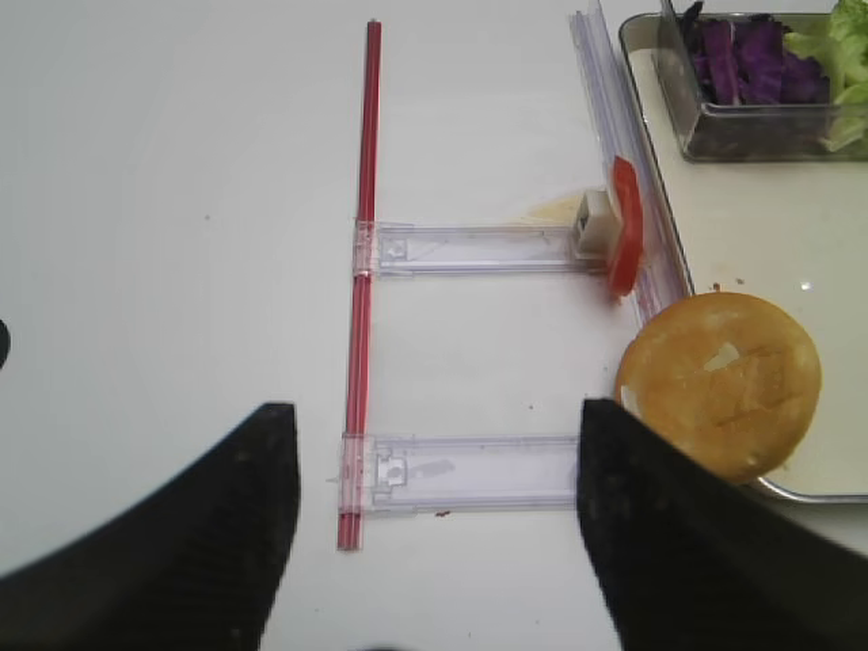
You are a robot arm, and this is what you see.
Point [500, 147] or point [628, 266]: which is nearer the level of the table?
Point [500, 147].
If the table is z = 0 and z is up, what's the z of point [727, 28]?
Around 3.5 cm.
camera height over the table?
Around 32.7 cm.
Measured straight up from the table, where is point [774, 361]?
Around 6.8 cm.
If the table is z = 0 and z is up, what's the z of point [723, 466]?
Around 4.6 cm.
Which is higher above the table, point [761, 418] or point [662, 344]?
Point [761, 418].
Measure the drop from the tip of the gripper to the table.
Around 21.1 cm.
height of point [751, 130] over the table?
Around 2.8 cm.
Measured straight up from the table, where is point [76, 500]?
Around 0.0 cm.
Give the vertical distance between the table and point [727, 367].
Around 5.4 cm.
